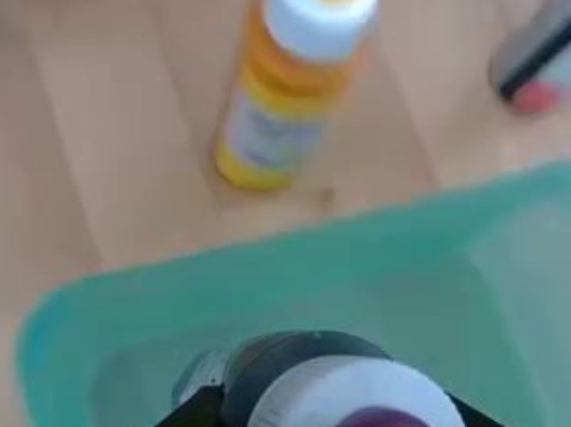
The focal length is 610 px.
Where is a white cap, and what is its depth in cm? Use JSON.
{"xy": [318, 27], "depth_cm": 15.6}
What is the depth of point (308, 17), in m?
0.153
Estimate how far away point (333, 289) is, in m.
0.240
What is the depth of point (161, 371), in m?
0.217
